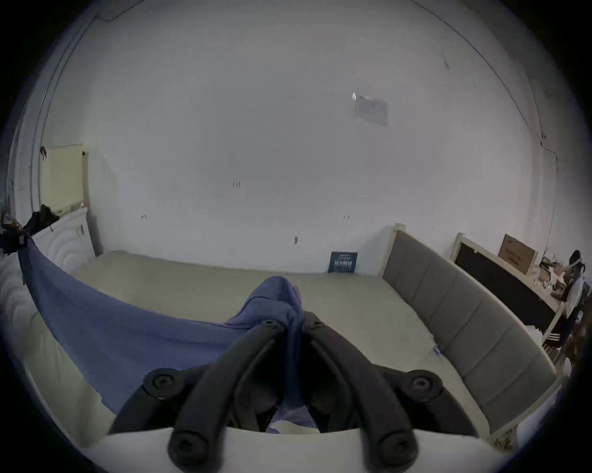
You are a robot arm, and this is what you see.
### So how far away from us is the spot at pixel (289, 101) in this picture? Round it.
71cm

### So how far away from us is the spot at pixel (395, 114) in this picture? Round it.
76cm

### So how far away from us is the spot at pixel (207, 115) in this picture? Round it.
69cm

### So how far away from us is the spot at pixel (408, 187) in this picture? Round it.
93cm

